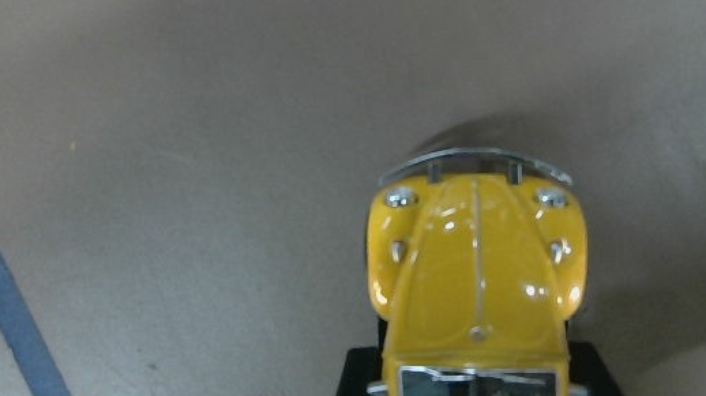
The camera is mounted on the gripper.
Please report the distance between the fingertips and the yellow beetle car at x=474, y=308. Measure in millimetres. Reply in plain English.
Distance from the fingertips to the yellow beetle car at x=474, y=308: 48 mm.
